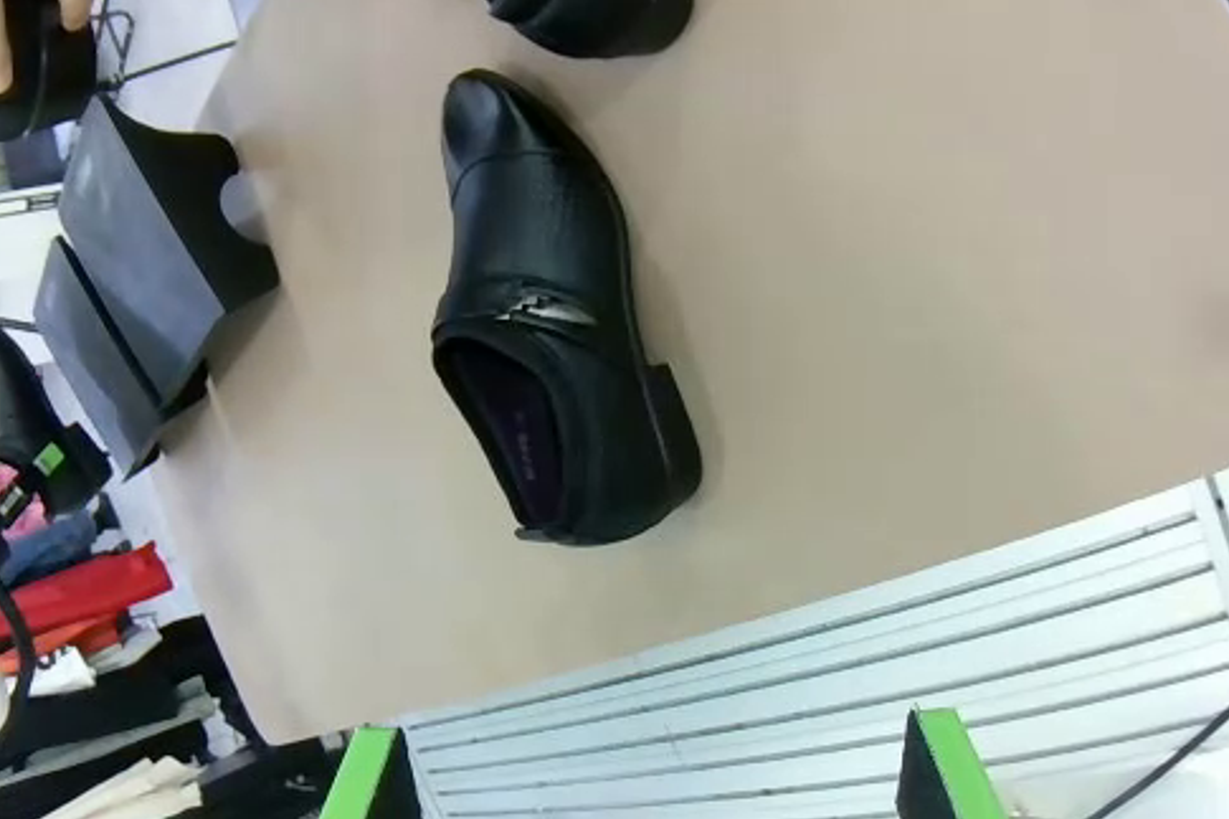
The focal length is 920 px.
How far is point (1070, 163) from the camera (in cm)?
31.3
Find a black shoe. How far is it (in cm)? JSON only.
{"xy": [584, 432], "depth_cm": 43.0}
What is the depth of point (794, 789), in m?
0.691
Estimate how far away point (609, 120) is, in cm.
45.5
